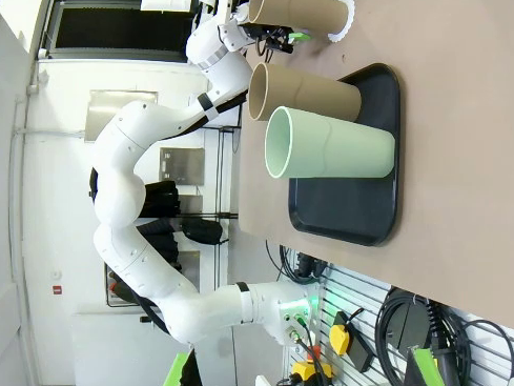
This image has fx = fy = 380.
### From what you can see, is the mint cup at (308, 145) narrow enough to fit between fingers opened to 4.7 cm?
no

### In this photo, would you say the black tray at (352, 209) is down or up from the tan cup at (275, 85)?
down

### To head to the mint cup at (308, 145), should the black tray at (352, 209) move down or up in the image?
up

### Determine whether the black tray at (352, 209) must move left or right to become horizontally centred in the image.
left

